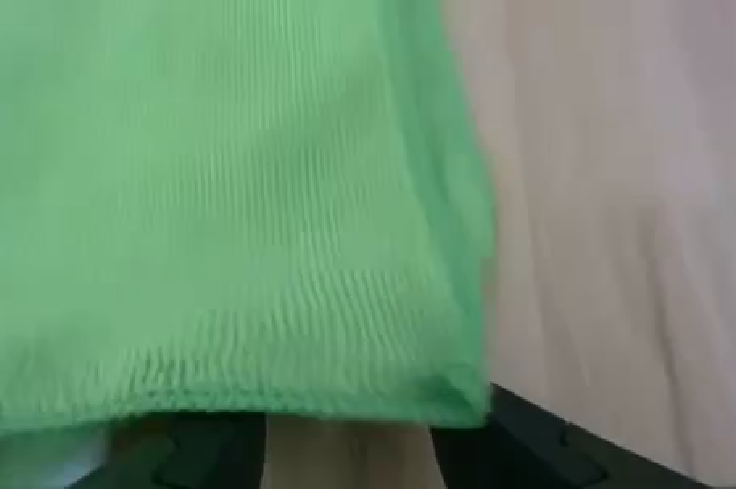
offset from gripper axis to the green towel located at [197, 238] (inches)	left: 1.4, up: 1.0
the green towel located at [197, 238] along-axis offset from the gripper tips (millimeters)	24
